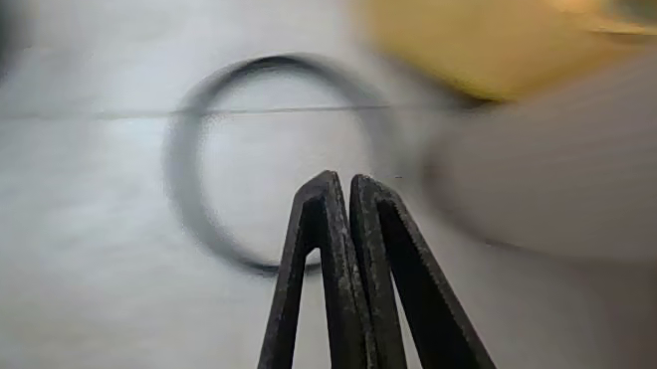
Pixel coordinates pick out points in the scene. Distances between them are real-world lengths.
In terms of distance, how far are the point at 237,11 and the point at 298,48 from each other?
0.083m

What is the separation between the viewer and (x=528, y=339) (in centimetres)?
81.5

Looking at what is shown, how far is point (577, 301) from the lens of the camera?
2.749ft

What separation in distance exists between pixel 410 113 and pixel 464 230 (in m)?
0.157

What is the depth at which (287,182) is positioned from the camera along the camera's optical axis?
29.77 inches

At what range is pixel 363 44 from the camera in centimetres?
79.1

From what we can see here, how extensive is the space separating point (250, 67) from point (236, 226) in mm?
185

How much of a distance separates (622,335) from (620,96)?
501 millimetres

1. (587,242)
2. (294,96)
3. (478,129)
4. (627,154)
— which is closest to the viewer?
(627,154)

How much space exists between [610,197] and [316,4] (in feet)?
1.418

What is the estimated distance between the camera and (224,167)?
29.18 inches

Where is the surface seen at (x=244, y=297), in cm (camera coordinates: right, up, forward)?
(-9.9, -13.2, 73.4)

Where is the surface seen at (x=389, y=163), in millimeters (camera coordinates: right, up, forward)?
(72, 25, 790)

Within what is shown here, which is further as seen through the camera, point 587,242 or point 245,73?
point 245,73

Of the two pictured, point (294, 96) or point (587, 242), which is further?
point (294, 96)

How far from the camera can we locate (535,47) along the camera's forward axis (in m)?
0.579

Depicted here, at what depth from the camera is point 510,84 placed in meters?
0.665

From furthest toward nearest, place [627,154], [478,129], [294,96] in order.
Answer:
[294,96], [478,129], [627,154]

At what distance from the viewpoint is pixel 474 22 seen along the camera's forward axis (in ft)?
2.169

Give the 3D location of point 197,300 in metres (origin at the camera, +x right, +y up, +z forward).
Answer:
(-0.152, -0.134, 0.721)

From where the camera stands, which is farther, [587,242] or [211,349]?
[211,349]

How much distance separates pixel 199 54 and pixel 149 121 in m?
0.098

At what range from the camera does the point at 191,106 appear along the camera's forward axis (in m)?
0.738
